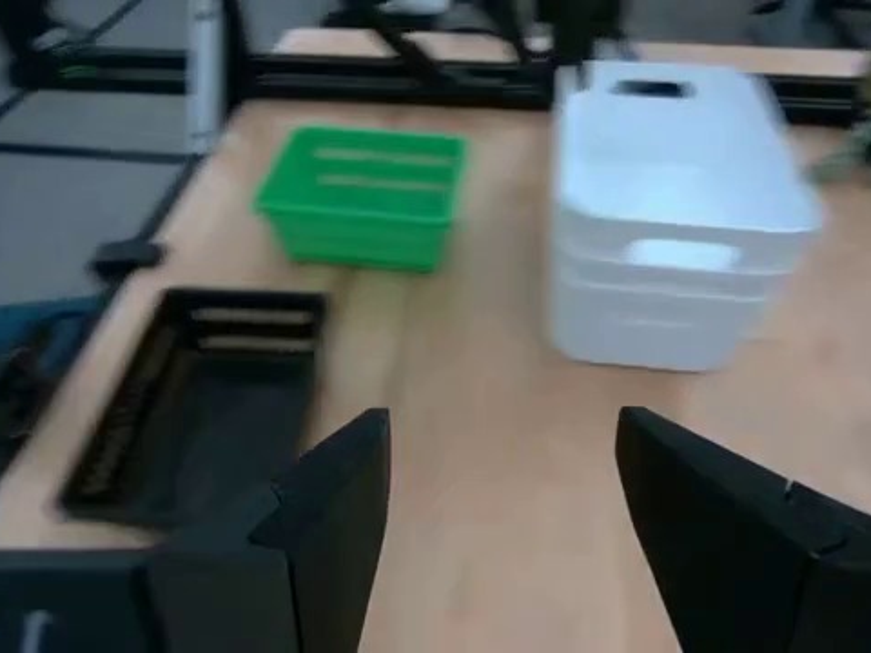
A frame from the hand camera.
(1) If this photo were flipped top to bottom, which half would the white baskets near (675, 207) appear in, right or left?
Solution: right
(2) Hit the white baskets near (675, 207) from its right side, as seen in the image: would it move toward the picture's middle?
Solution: yes
